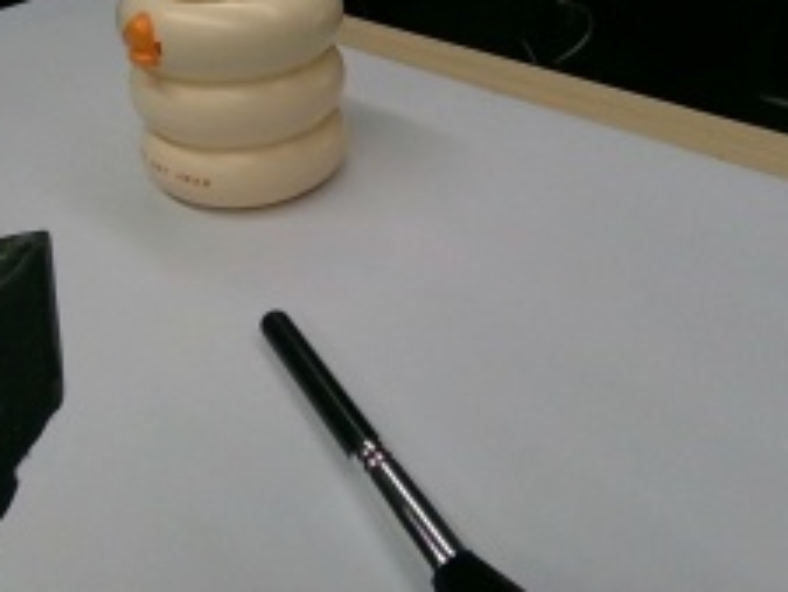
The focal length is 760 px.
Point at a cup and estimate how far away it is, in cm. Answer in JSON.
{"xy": [225, 15], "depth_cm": 31.0}
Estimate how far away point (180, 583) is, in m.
0.21
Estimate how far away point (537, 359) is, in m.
0.28
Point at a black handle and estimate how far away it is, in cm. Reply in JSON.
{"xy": [351, 429], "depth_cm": 23.7}
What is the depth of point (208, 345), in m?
0.29
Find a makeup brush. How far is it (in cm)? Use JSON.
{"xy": [464, 576], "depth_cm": 19.1}
